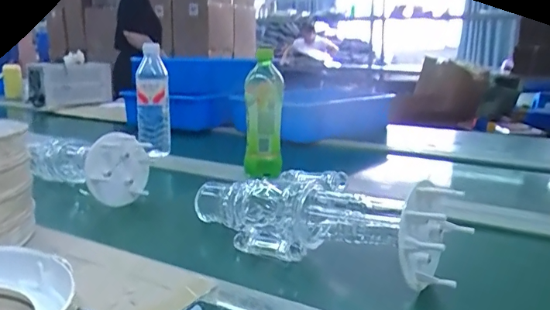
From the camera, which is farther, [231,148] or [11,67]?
[11,67]

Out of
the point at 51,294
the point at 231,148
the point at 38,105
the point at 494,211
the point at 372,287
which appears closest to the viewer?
the point at 51,294

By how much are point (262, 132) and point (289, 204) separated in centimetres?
29.1

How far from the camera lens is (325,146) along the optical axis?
1.208m

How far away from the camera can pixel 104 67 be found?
2096 mm

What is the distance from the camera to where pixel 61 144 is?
776mm

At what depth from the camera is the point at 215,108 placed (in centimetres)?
140.2

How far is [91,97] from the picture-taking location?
1.978 meters

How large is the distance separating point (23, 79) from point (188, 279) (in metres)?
1.987

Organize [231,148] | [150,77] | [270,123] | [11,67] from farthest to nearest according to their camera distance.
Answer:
[11,67] > [231,148] > [150,77] > [270,123]

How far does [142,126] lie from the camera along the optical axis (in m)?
1.014

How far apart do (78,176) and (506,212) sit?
0.664 metres

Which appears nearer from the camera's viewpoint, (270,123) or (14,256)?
(14,256)

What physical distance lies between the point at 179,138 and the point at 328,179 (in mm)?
976

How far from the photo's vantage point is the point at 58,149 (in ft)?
2.558

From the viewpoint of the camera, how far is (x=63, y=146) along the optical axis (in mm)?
779

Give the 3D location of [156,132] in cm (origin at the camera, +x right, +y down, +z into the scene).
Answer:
(-25.5, -4.9, 100.2)

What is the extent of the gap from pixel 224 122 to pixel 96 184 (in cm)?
73.9

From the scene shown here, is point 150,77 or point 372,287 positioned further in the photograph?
point 150,77

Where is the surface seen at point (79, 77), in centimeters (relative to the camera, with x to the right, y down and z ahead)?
(-84.6, -33.7, 202.0)

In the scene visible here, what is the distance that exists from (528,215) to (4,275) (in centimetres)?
64.7

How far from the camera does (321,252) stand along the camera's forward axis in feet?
1.850

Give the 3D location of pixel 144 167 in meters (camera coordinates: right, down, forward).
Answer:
(-0.205, 0.019, 0.734)
